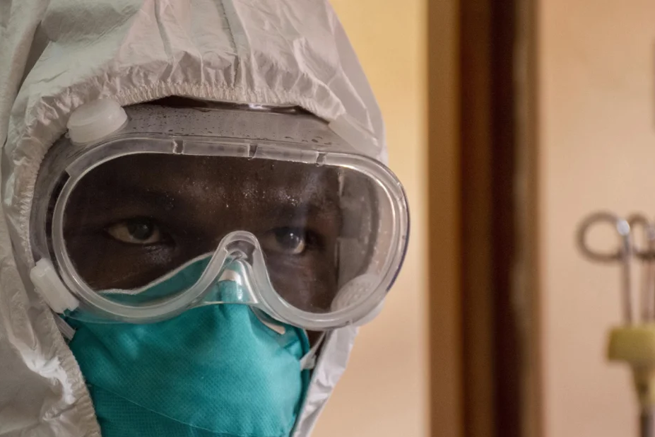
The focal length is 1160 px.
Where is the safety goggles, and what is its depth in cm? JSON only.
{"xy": [217, 220], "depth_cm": 51.9}
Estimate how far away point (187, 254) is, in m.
0.517
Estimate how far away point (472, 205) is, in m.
0.671
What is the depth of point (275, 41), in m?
0.514
